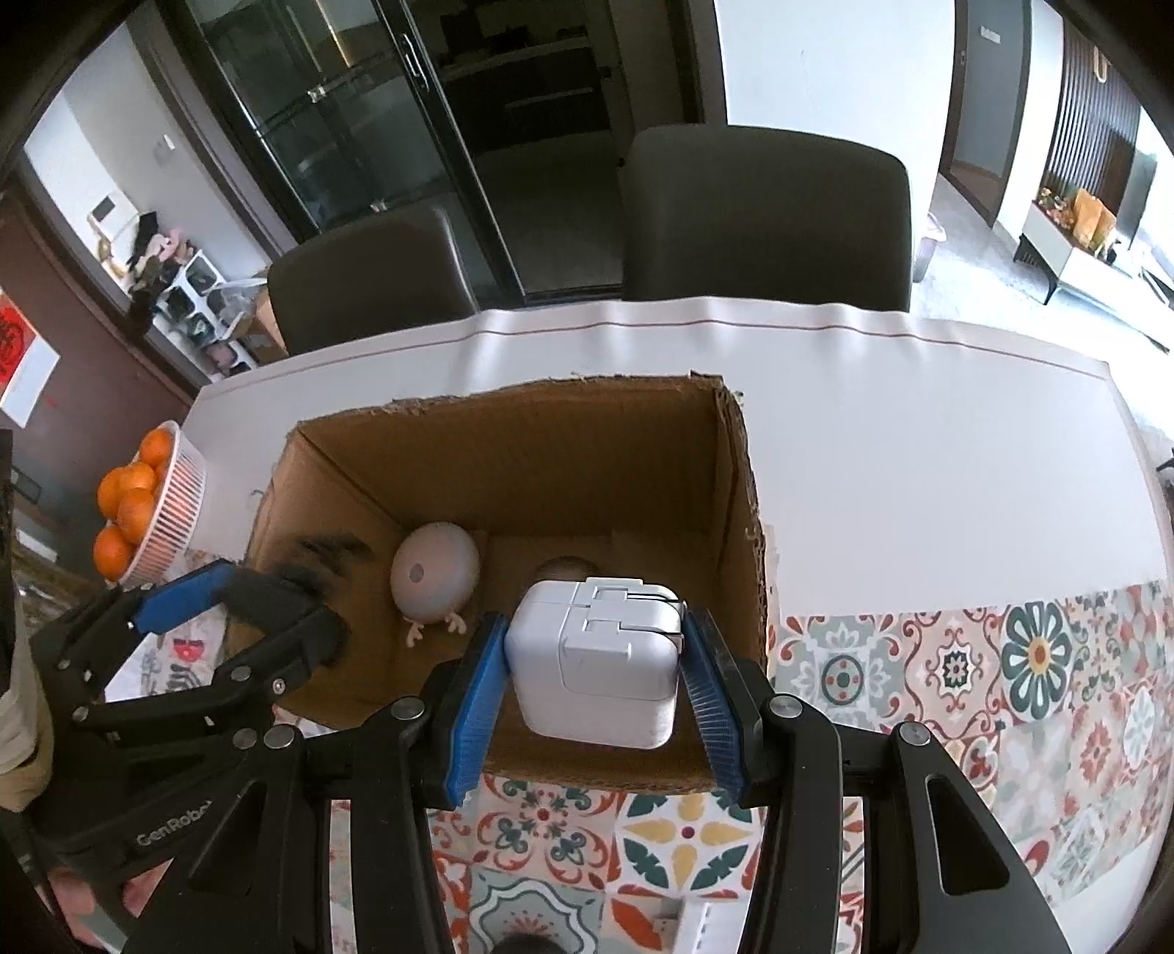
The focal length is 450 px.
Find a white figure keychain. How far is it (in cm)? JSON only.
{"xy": [438, 561], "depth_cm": 27.4}
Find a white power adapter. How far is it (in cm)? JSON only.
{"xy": [593, 650], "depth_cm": 9.5}
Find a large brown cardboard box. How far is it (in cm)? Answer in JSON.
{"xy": [629, 475], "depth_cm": 23.0}
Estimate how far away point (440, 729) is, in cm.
6.9
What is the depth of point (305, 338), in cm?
54.8
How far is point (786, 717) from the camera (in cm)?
6.9
